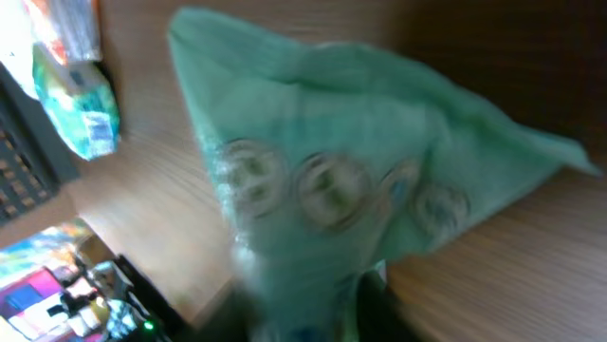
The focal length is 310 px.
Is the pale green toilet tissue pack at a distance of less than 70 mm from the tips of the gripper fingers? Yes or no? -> yes
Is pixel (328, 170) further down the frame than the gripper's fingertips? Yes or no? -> no
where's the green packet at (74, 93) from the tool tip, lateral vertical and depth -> left 143 mm, up 35 mm and forward 121 mm
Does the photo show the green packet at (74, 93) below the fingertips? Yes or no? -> no
